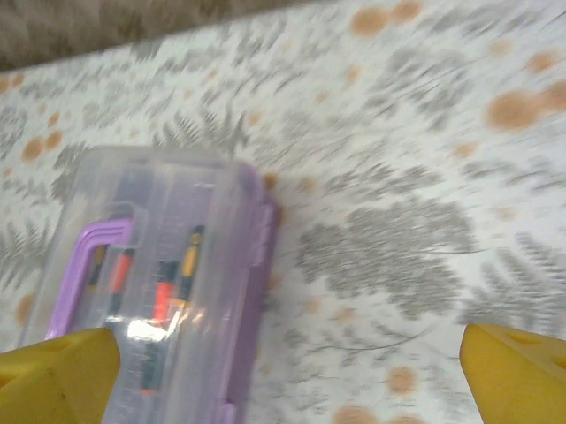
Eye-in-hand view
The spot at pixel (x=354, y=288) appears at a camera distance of 12 in.
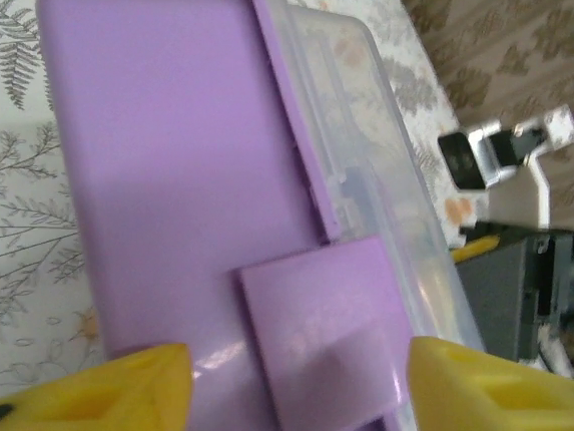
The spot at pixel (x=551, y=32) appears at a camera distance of 21 in.
